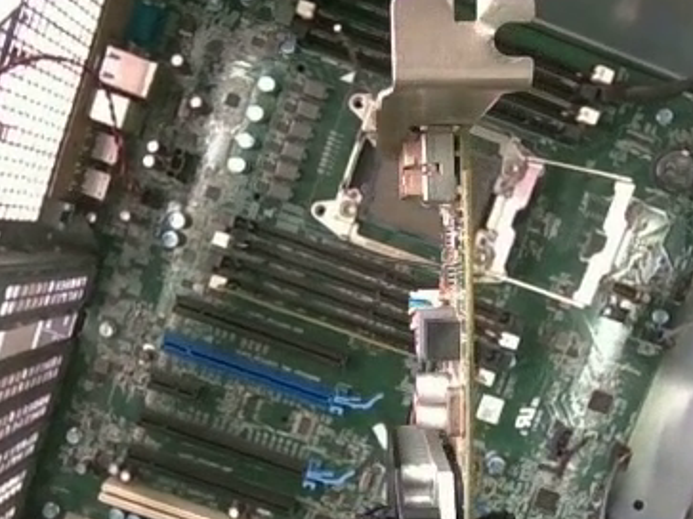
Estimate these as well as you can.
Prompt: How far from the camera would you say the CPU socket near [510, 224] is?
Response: 36.4 cm

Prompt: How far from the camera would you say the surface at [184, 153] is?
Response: 37.2 cm

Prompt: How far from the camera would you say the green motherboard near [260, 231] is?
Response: 37.5 cm

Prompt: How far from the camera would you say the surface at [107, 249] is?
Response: 38.3 cm

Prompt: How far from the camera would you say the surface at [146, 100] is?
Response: 35.3 cm

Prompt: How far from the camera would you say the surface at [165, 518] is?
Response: 37.1 cm

